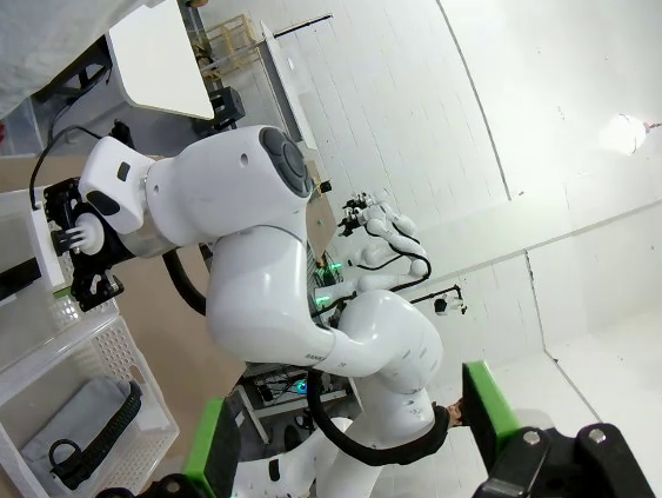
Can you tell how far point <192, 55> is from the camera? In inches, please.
54.8 in
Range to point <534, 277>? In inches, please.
163.0 in
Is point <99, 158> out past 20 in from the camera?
No
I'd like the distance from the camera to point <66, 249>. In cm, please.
32.6 cm
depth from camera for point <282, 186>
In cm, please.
34.8 cm
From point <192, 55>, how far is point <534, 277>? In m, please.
3.937 m
